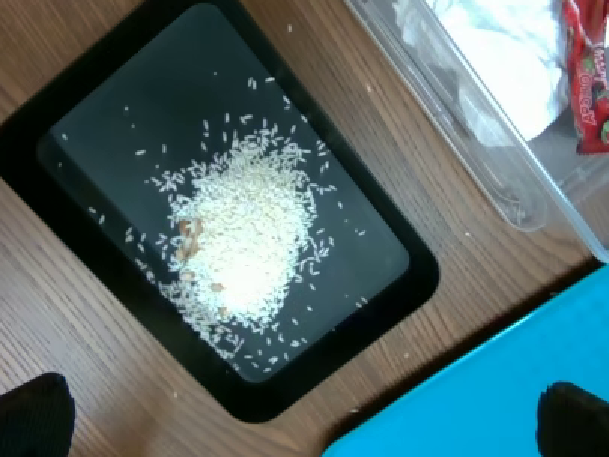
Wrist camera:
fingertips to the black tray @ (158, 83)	301 mm
